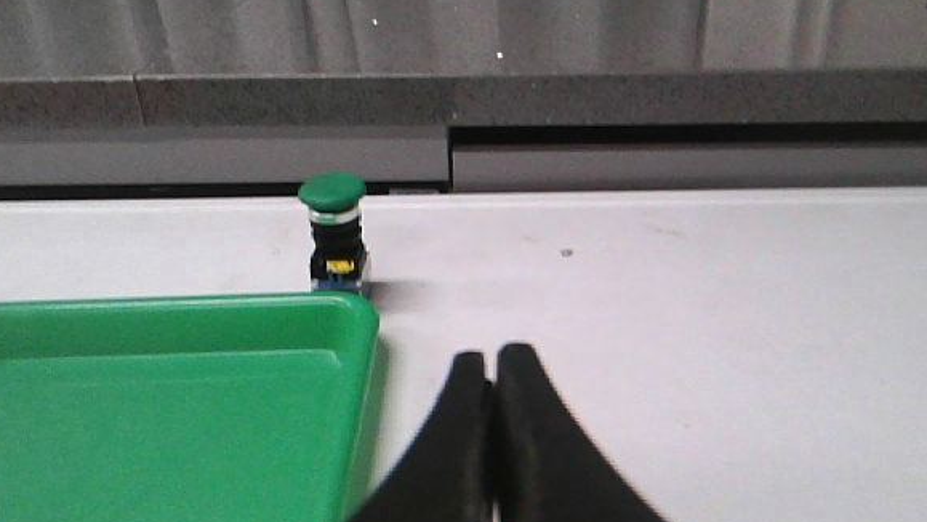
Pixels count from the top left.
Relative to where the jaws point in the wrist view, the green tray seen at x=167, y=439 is 17 cm down.
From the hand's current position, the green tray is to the left.
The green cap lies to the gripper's left.
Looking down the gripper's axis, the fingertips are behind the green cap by 31 cm.
